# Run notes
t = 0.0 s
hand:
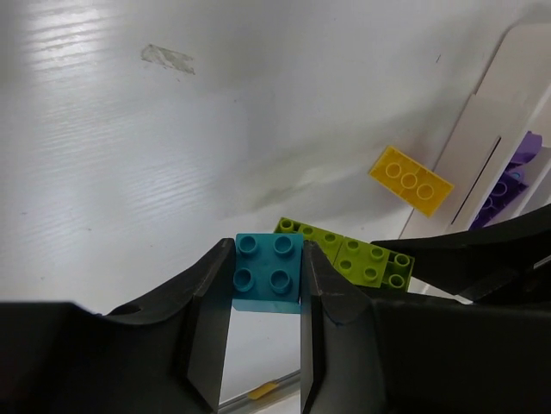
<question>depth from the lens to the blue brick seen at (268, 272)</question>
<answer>approx. 14.6 centimetres</answer>
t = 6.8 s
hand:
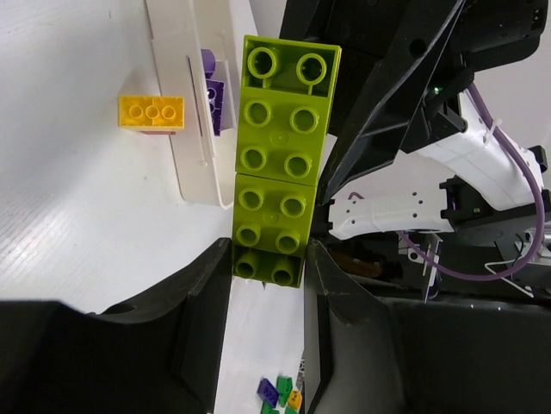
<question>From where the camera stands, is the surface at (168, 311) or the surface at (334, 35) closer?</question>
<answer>the surface at (168, 311)</answer>
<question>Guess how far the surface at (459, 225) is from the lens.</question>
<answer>approx. 46.1 centimetres</answer>
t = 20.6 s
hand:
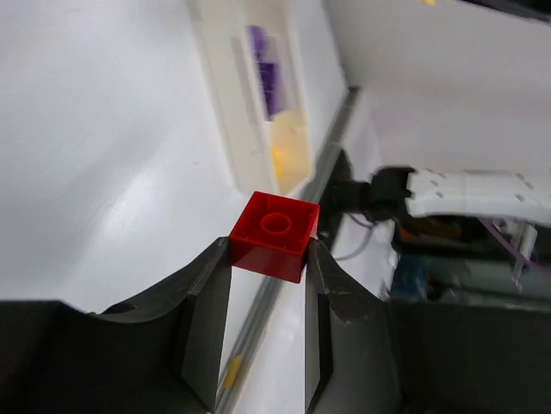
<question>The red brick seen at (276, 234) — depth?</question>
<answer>approx. 13.6 centimetres</answer>
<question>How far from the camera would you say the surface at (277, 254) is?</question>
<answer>approx. 13.1 centimetres</answer>
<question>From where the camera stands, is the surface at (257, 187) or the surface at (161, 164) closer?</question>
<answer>the surface at (161, 164)</answer>
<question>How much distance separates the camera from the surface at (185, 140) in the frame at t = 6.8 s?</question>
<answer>approx. 39.5 centimetres</answer>
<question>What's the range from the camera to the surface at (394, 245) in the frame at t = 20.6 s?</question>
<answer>approx. 108.7 centimetres</answer>
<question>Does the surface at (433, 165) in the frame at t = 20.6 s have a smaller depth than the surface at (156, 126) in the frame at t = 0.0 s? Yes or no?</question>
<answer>no</answer>
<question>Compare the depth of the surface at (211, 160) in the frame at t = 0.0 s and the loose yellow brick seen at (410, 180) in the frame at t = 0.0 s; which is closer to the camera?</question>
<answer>the surface at (211, 160) in the frame at t = 0.0 s</answer>
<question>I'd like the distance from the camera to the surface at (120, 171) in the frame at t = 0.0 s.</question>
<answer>approx. 22.4 centimetres</answer>
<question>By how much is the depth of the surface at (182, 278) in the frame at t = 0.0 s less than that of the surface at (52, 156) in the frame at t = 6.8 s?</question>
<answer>17.2 centimetres</answer>
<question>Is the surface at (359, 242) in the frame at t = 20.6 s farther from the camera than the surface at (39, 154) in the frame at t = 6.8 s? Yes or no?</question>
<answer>yes</answer>
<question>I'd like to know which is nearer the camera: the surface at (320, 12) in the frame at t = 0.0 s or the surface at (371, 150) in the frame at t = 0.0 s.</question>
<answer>the surface at (320, 12) in the frame at t = 0.0 s</answer>
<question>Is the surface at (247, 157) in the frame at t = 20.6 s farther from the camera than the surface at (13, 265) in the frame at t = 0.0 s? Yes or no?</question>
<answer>yes</answer>
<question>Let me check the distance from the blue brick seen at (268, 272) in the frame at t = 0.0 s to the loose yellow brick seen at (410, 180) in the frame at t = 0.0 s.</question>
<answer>approx. 18.6 centimetres</answer>
